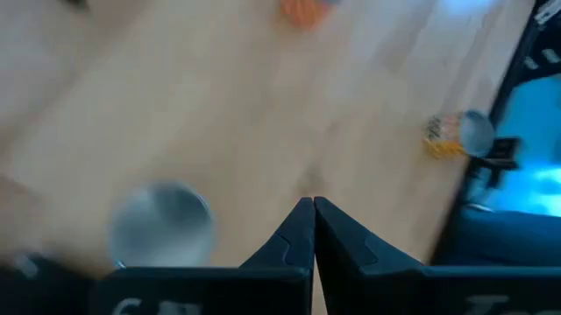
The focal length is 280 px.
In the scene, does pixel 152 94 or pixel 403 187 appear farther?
pixel 403 187

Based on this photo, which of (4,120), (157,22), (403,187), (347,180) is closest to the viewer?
(4,120)

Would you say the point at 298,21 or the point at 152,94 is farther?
the point at 298,21

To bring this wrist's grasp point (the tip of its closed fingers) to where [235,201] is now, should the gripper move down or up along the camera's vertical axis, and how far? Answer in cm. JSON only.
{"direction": "down", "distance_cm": 2.7}

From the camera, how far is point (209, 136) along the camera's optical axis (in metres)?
0.305

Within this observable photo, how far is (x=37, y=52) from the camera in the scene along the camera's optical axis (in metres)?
0.250

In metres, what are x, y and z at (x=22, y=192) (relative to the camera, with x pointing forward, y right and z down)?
(0.242, -0.225, 0.028)

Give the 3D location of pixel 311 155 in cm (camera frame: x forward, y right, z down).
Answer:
(35.1, 3.5, -0.6)

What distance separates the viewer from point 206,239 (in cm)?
29.8

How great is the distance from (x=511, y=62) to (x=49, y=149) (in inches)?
27.80

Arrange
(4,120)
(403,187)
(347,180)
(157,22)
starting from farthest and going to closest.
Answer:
(403,187), (347,180), (157,22), (4,120)

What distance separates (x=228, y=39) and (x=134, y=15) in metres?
0.095

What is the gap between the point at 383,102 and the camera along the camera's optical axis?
0.397 m

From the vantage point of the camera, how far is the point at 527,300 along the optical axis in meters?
0.035

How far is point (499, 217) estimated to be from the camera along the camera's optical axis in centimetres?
45.9

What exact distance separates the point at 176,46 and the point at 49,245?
0.726 ft

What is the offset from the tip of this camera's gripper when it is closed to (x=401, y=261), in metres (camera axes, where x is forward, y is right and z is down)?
(-0.050, 0.015, 0.002)

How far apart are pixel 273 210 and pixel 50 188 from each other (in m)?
0.214

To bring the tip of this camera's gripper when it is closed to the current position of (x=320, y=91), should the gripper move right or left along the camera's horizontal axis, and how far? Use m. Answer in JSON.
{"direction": "right", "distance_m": 0.037}

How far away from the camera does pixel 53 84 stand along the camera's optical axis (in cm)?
25.3

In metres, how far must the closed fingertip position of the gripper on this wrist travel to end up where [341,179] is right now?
0.264

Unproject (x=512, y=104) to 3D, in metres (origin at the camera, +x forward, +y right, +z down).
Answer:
(0.523, 0.427, -0.104)

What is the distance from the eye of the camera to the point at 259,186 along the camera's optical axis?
12.73 inches

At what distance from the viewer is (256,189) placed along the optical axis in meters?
0.322

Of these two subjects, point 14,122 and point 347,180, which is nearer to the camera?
point 14,122

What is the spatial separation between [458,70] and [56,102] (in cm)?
54.1

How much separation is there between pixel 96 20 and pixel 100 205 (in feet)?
0.579
